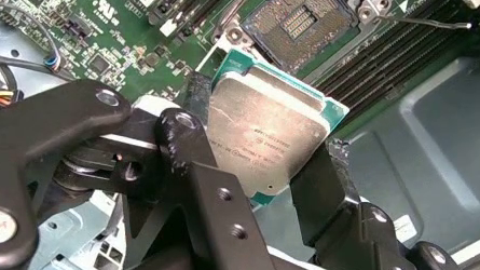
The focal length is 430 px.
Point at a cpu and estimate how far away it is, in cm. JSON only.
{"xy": [265, 137], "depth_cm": 14.6}
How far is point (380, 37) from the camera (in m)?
0.282
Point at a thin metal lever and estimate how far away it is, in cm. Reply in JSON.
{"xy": [427, 21], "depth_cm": 27.2}
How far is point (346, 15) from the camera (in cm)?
27.5
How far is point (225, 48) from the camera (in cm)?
27.8
